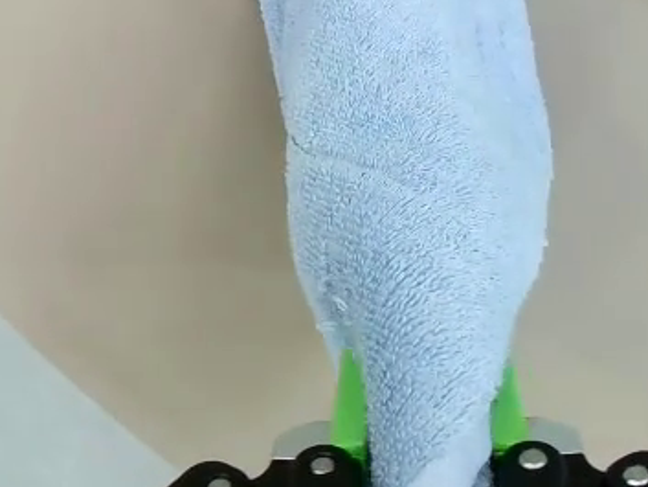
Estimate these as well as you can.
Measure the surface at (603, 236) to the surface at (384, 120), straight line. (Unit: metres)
Approximately 0.18 m.
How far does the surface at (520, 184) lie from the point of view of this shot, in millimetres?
About 149 mm.
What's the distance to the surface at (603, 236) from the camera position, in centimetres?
29 cm or so.
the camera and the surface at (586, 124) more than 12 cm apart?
Yep.
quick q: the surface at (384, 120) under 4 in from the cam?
Nope.
